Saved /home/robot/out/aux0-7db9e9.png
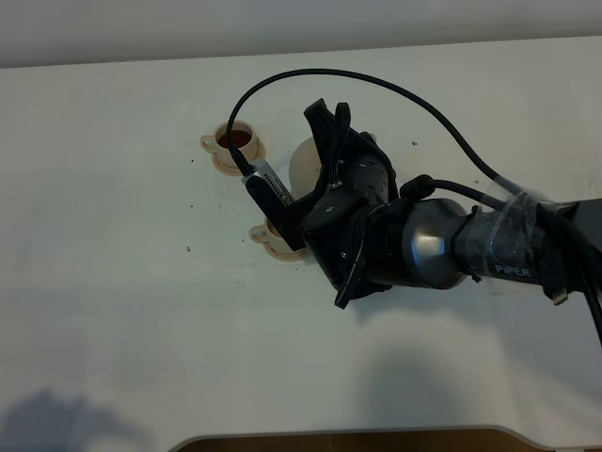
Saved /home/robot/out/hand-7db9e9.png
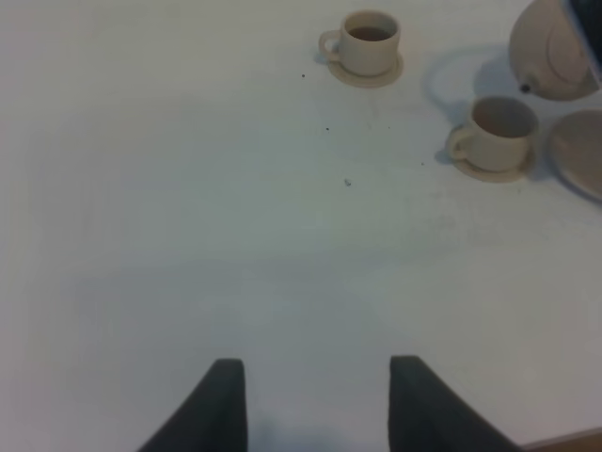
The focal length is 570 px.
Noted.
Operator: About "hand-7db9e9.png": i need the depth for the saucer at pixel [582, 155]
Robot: 47.9 cm
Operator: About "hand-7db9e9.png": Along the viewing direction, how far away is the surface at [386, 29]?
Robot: 55.5 cm
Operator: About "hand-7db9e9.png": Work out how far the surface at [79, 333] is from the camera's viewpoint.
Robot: 37.4 cm
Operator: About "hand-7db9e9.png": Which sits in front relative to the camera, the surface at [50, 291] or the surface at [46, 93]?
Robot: the surface at [50, 291]
